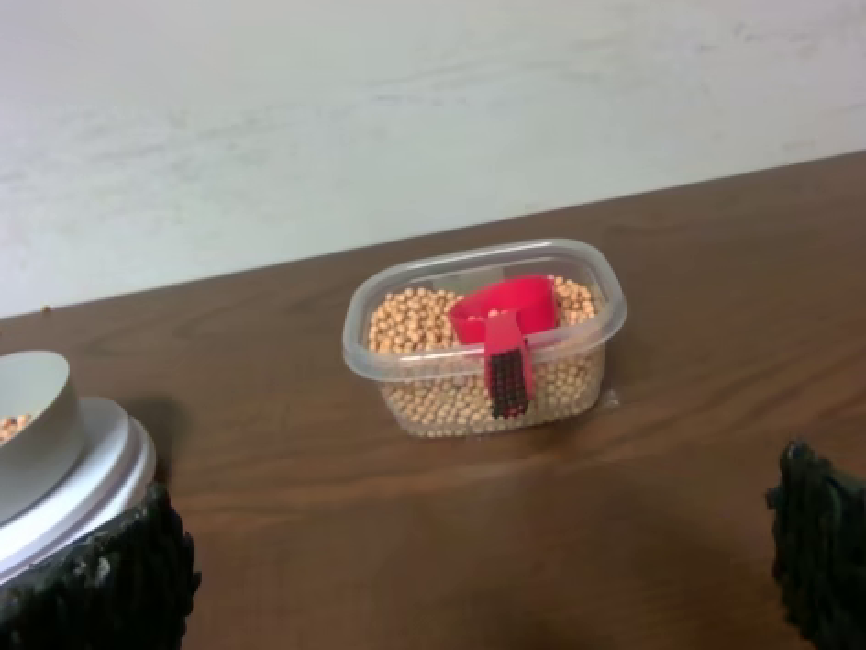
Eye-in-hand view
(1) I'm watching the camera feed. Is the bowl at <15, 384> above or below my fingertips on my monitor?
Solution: above
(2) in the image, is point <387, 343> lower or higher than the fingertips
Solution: higher
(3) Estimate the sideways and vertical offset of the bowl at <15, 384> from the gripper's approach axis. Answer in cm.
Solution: 27.7 left, 11.9 down
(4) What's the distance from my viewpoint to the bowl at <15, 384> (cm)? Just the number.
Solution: 36.5
